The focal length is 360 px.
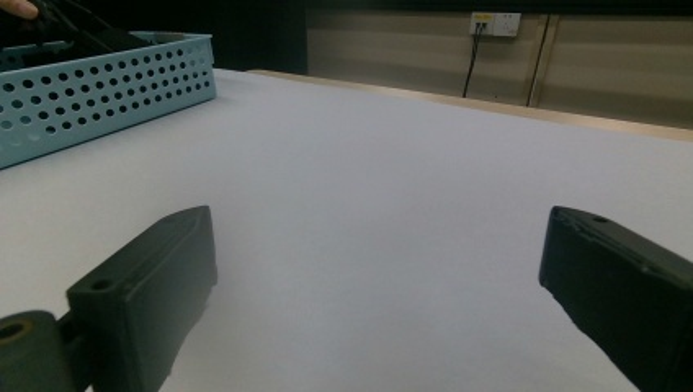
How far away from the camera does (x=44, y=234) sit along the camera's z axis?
0.820 ft

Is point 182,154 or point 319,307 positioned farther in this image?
point 182,154

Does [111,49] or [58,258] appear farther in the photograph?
[111,49]

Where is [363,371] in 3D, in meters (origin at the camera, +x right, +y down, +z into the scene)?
(0.008, 0.079, 0.159)

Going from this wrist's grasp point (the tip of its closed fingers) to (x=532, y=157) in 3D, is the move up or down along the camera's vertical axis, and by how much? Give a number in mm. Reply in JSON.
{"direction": "up", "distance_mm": 41}

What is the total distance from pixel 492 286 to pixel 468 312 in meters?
0.025

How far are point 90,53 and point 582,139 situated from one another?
0.543m

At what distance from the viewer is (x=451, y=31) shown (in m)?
1.382

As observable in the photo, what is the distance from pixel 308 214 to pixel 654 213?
0.799 ft

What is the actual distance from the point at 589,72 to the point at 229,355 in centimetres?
150.1

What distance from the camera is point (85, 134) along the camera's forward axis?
0.381 meters

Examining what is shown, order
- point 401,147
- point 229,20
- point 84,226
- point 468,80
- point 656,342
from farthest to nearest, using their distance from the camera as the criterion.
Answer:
point 468,80 > point 229,20 > point 401,147 > point 84,226 > point 656,342

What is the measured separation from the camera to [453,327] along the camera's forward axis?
17.6 cm

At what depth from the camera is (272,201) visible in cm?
27.7

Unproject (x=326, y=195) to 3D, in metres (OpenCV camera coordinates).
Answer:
(-0.016, 0.000, 0.283)

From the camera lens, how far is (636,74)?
46.56 inches

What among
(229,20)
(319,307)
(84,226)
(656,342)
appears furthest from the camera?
(229,20)

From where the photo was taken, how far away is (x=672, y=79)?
45.11 inches

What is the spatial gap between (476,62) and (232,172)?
1342 mm

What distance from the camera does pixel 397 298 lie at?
19.3 centimetres

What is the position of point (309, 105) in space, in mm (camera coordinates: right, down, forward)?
(-48, -119, 471)

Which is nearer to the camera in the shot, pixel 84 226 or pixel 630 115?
pixel 84 226

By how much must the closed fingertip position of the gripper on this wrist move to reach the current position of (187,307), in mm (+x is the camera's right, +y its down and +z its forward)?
(-42, 17, -39)

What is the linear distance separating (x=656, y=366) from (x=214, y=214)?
25.5cm

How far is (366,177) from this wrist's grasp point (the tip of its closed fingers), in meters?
0.193

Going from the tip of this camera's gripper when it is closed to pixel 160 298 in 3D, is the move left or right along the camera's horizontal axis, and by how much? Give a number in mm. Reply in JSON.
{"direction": "left", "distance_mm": 42}

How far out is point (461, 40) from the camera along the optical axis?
1.381 meters
